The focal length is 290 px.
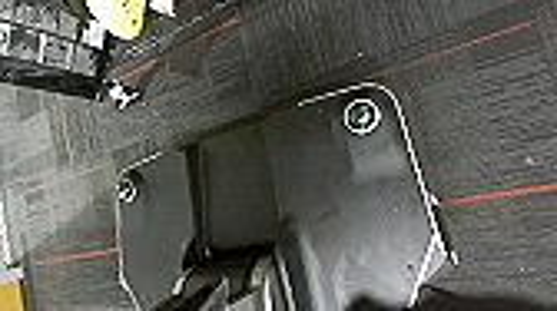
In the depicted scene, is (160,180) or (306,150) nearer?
(306,150)

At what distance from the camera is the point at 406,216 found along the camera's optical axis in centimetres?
40.8

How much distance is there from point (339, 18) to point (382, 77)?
18.9cm

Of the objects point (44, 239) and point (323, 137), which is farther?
point (44, 239)

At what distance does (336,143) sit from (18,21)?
72.4 centimetres

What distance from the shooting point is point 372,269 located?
0.42m

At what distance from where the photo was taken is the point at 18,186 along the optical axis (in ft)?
4.54

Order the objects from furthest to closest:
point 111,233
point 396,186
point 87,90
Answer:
point 111,233 → point 87,90 → point 396,186

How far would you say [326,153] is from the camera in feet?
1.54

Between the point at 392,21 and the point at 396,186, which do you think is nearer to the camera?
the point at 396,186

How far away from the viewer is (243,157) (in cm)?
58.6

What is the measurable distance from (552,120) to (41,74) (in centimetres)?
110.8

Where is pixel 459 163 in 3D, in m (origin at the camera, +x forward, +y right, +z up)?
(0.631, 0.413, -0.013)

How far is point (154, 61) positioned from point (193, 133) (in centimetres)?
29.8

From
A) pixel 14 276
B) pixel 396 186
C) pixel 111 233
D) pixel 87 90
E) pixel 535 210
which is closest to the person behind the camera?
pixel 396 186

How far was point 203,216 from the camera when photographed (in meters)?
0.60

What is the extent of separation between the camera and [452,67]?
62.7 cm

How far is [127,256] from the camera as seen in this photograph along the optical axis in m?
0.65

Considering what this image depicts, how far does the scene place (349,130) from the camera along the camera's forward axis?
452mm

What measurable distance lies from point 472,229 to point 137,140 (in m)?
1.03

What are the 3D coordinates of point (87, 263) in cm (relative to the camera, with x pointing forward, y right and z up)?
(118.0, -74.8, -43.1)

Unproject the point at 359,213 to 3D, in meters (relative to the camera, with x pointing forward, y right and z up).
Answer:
(0.436, 0.134, -0.084)

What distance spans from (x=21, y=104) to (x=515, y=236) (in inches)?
73.50
